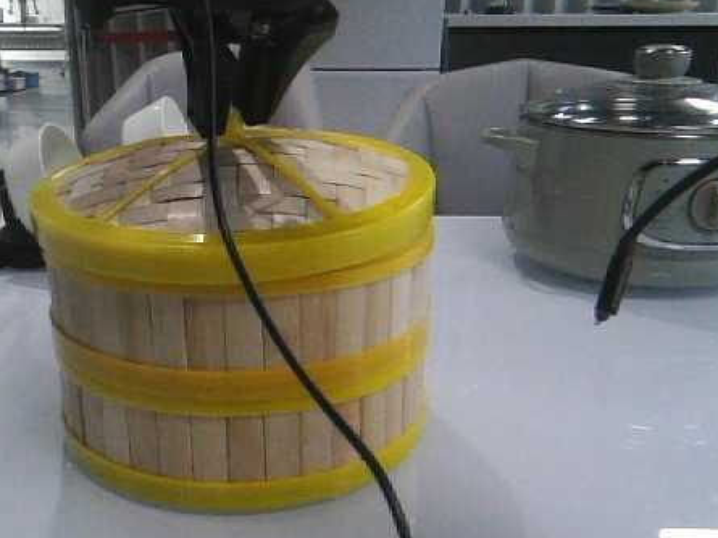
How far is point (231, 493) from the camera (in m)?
0.39
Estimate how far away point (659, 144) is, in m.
0.63
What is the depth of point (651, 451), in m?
0.46
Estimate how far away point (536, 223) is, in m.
0.71
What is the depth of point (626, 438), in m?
0.47
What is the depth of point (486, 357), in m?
0.58
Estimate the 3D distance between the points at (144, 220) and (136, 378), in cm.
7.5
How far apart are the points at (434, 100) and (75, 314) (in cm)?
83.4
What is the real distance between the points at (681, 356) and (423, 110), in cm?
62.6
